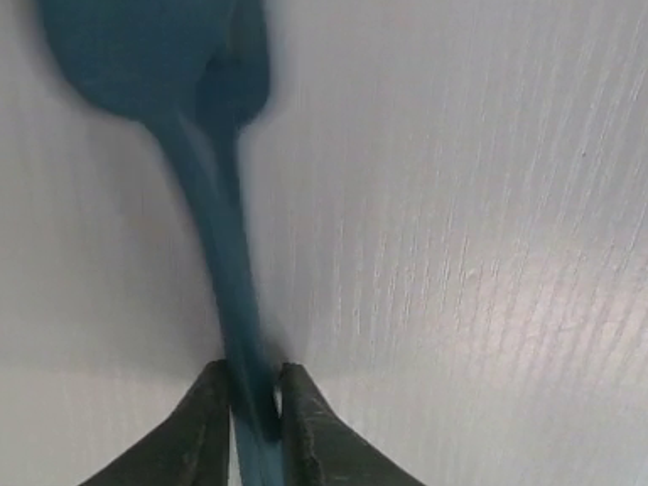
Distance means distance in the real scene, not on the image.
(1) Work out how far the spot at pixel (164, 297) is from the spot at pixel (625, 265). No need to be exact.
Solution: About 10 centimeters.
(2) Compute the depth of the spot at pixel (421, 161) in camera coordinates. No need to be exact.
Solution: About 13 centimeters.
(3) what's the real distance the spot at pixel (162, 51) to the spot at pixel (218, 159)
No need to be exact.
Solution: About 2 centimeters.
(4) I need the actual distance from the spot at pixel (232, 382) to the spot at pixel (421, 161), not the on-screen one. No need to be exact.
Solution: About 6 centimeters.
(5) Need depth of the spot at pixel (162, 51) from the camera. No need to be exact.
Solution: About 11 centimeters.
